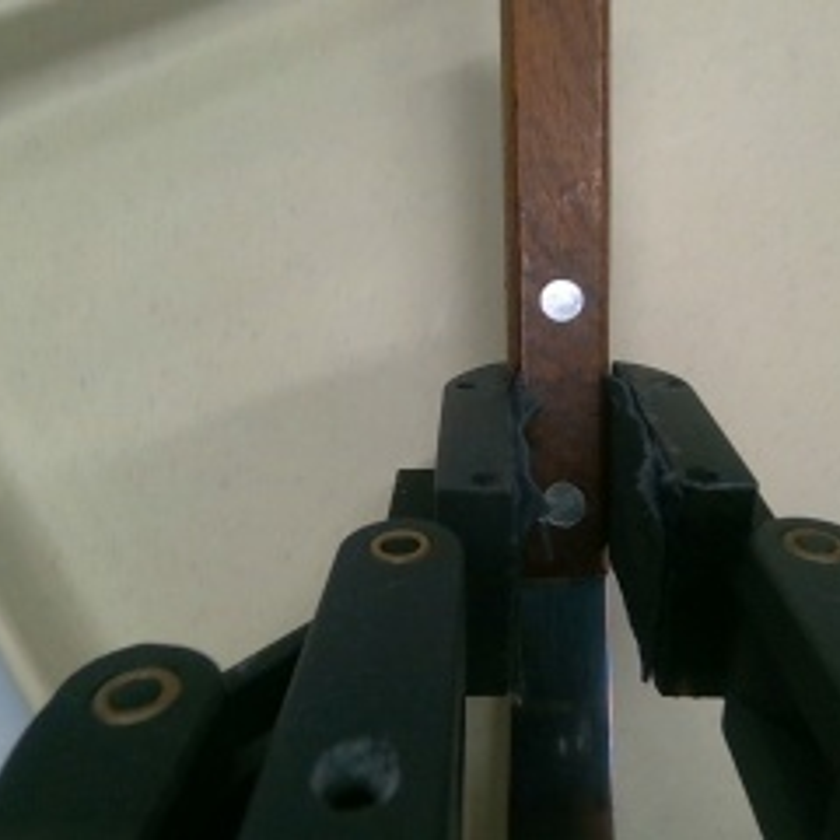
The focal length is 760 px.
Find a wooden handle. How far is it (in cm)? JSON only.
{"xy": [568, 155], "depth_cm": 9.1}
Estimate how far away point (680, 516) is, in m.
0.073
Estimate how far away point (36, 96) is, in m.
0.116
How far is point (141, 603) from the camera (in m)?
0.107
